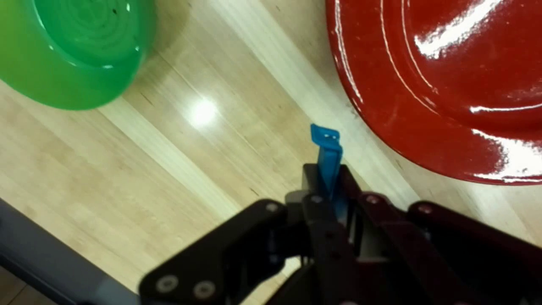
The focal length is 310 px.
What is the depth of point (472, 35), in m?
0.198
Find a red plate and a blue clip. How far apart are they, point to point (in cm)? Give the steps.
Red plate: at (439, 58), depth: about 20.6 cm
Blue clip: at (326, 137), depth: about 16.0 cm
Gap in the image plane: about 9.9 cm
Depth gap = 20.6 - 16.0 = 4.6 cm
Straight-line distance = sqrt(gap in the image plane^2 + depth gap^2) = sqrt(9.9^2 + 4.6^2) = 10.9 cm
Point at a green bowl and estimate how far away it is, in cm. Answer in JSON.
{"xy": [78, 41], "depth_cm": 23.3}
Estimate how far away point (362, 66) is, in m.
0.197
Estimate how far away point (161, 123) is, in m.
0.262
